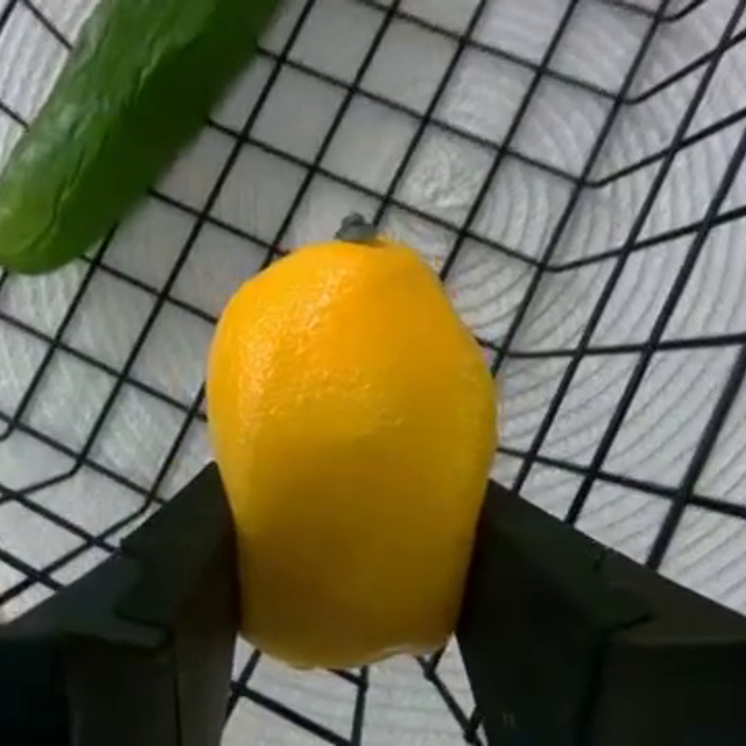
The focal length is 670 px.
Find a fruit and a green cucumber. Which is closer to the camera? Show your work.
Fruit: at (353, 407), depth ≈ 8.1 cm
Green cucumber: at (164, 50), depth ≈ 18.4 cm
Compare the depths: 8.1 < 18.4
Closer: fruit
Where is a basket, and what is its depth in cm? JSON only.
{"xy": [651, 166], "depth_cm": 20.4}
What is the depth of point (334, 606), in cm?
8.8
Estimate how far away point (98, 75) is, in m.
0.184
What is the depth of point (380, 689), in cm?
19.9
